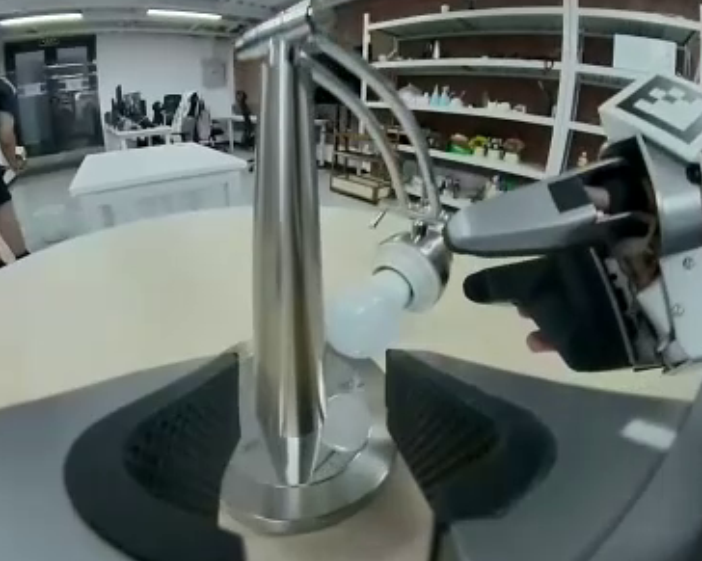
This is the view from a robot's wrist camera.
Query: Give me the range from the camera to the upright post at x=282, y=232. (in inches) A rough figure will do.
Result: 4
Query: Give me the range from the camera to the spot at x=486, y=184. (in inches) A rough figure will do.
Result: 101
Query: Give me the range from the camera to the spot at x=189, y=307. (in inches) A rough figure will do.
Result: 13
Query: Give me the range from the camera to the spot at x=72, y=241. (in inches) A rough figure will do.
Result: 16
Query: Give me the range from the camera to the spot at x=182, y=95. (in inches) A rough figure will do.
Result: 126
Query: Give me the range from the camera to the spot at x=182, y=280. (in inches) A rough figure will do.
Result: 14
